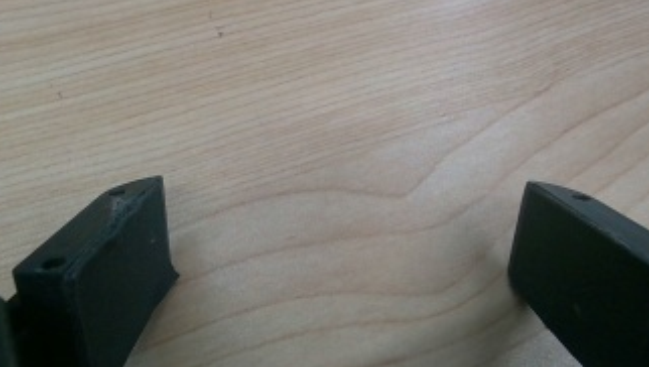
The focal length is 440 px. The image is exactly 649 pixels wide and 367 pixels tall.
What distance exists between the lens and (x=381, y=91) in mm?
127

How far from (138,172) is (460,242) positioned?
3.27 inches

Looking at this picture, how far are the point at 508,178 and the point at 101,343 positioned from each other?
3.93 inches

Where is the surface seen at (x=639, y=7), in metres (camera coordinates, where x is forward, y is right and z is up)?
(0.149, 0.103, 0.058)

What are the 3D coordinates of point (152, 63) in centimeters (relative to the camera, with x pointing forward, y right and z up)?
(12.8, -5.1, 3.6)

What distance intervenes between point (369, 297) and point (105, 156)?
7.7cm

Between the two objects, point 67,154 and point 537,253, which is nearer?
point 537,253

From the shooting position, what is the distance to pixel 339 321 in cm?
9.7

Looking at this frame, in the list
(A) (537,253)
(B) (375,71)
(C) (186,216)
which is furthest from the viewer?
(B) (375,71)

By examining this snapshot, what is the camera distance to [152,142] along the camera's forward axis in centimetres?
11.6

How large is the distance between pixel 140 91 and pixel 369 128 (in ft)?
0.22

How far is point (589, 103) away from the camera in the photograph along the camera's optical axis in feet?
0.42

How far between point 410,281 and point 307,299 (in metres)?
0.02

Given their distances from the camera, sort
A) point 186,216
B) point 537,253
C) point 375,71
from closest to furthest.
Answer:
point 537,253 < point 186,216 < point 375,71

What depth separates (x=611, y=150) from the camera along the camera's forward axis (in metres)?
0.12

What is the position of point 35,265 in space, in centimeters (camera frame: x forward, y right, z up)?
(5.9, -4.1, -1.1)

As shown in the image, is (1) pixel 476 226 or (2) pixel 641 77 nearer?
(1) pixel 476 226

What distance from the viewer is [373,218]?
4.28 inches

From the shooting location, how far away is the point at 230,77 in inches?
5.00

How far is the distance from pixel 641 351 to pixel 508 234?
0.04 metres

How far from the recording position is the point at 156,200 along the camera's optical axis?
0.270ft

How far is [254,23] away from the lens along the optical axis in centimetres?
13.8

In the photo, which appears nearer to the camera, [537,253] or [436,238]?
[537,253]
